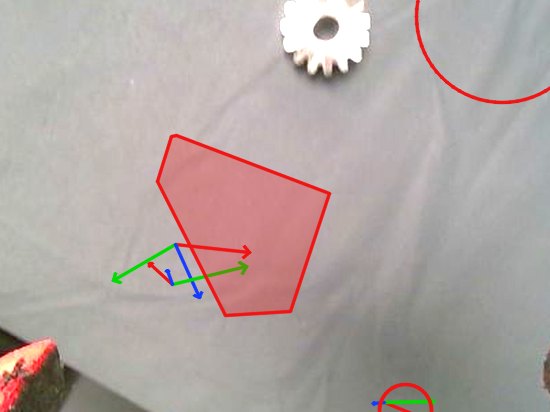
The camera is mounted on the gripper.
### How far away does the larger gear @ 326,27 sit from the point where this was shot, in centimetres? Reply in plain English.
Roughly 31.8 centimetres.

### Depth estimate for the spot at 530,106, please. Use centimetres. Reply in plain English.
Maybe 34.4 centimetres.

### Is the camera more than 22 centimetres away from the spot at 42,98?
yes

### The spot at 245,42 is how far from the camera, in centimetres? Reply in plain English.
Close to 33.4 centimetres.

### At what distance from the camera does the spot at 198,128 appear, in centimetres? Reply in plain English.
I'd say 34.3 centimetres.

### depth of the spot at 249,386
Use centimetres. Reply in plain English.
The spot at 249,386 sits about 37.5 centimetres away.

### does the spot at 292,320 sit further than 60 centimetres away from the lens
no

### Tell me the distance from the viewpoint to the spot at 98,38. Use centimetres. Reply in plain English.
33.2 centimetres or so.

